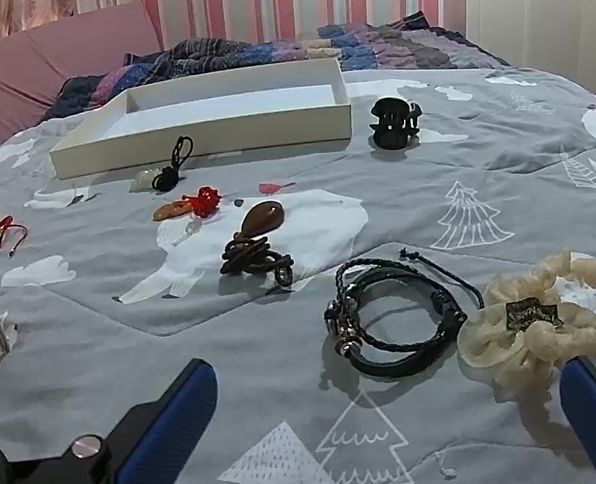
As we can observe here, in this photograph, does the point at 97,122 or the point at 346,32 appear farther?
the point at 346,32

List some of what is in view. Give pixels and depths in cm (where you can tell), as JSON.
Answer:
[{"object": "white open box", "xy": [209, 122], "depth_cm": 37.3}, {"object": "cream scrunchie", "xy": [554, 318]}, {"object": "black braided bracelet", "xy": [395, 318]}]

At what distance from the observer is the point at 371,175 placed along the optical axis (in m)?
0.317

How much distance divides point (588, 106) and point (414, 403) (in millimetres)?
472

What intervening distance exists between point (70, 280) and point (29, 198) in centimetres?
20.5

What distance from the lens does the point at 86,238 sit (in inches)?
11.62

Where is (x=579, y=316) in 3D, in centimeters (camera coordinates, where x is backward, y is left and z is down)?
(-15.6, -12.7, 3.5)

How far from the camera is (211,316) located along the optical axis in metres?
0.213

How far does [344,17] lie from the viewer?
2.711 metres

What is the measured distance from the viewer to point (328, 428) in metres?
0.152

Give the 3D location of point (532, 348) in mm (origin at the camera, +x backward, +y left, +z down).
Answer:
(-139, -89, 42)

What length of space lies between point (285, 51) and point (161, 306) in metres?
1.858

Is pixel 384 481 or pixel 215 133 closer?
pixel 384 481

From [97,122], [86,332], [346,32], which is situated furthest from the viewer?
[346,32]

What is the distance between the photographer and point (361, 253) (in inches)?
9.44

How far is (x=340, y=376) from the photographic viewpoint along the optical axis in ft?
0.563

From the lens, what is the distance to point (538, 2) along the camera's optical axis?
75.88 inches

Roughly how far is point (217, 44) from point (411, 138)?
72.20 inches
